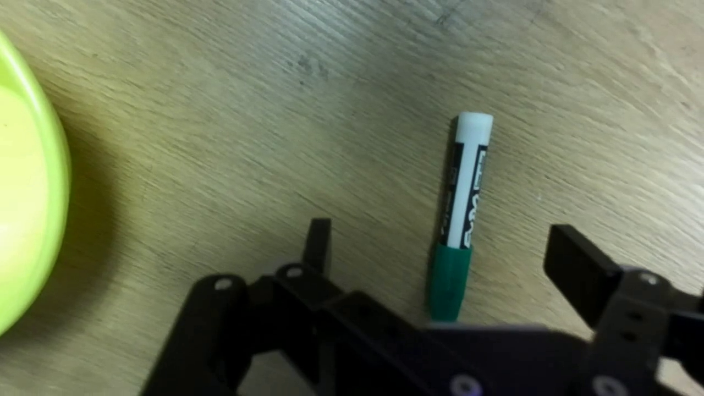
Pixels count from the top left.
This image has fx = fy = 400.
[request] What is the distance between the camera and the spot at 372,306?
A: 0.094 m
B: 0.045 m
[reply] A
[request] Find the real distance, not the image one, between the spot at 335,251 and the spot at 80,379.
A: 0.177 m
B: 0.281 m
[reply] A
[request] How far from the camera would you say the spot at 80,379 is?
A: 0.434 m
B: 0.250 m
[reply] B
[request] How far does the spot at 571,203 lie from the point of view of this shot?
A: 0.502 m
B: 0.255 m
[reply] B
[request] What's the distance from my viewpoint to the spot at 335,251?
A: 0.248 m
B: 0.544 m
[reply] A
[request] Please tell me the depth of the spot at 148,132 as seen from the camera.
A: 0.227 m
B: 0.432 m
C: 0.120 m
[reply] A
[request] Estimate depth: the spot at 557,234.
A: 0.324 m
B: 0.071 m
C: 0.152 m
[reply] C
